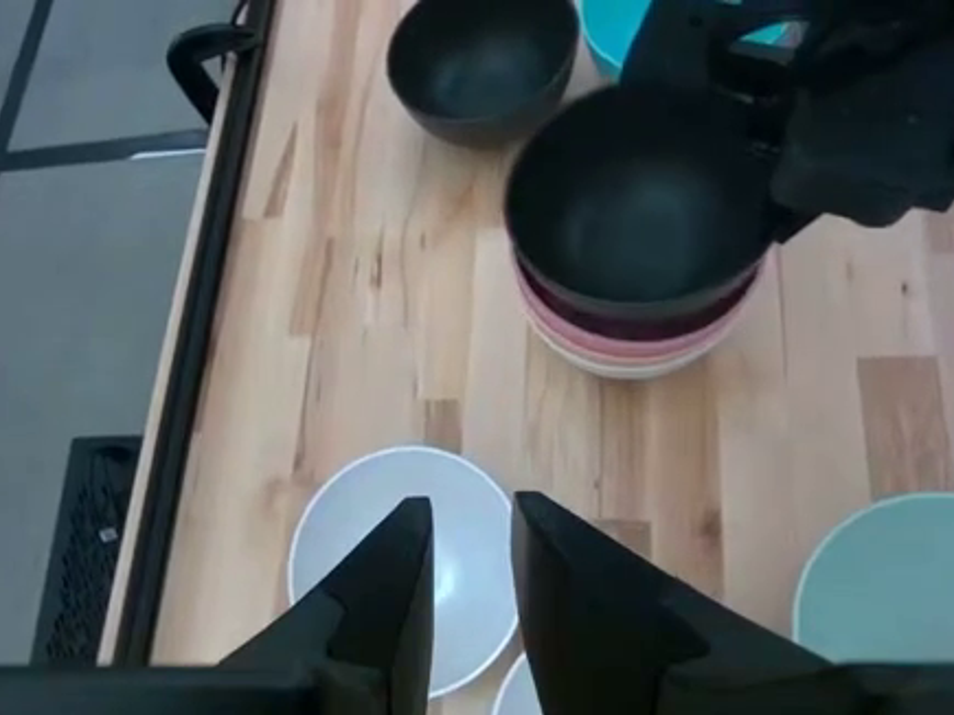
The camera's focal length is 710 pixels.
Of the pale green bowl @ (948, 580) and the pink bowl @ (602, 347), the object farther from the gripper's fingertips is the pale green bowl.
On the horizontal axis of the image, the gripper is positioned relative to the white bowl @ (402, 472) on the right.
Sliding the white bowl @ (402, 472) over to the pale green bowl @ (948, 580) would move it in the image in this vertical direction: down.
